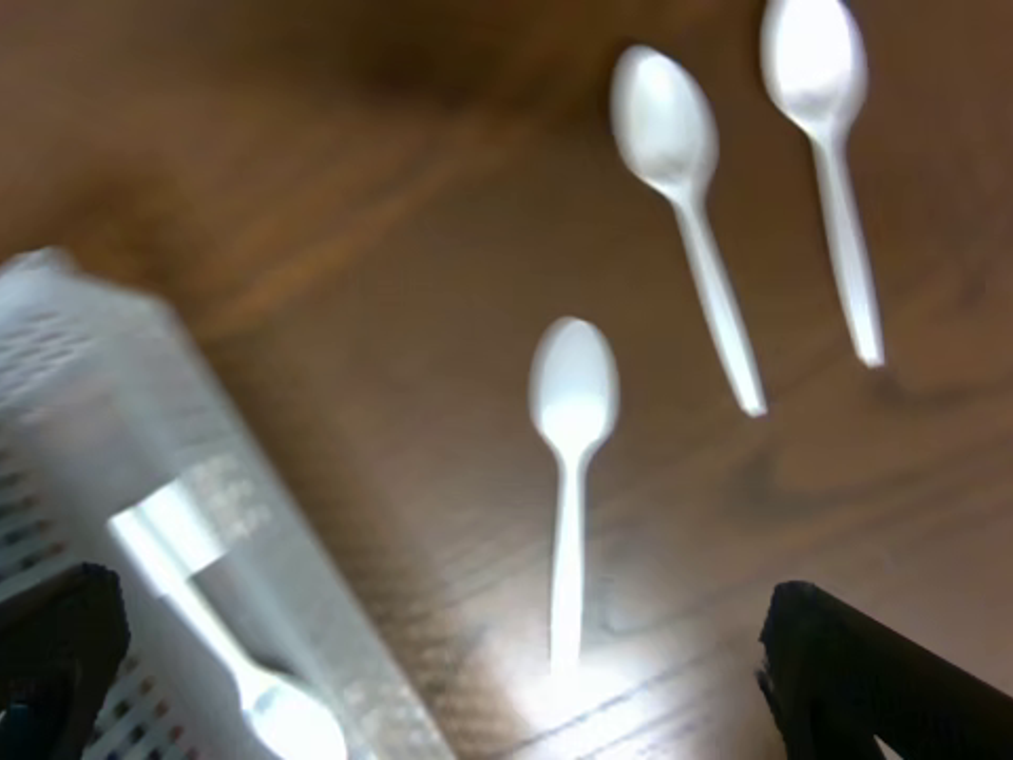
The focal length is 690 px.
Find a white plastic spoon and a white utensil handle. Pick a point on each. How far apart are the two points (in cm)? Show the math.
White plastic spoon: at (575, 376), depth ≈ 31.9 cm
White utensil handle: at (832, 167), depth ≈ 30.1 cm
Difference in the image plane ≈ 14.5 cm
Depth difference = 31.9 - 30.1 = 1.8 cm
Total distance = √(difference in the image plane² + depth difference²) = √(14.5² + 1.8²) = 14.6 cm
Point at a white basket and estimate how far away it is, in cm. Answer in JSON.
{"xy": [45, 408], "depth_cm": 34.3}
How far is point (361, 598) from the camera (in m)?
0.335
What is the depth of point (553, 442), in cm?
32.2
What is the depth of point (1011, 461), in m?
0.301
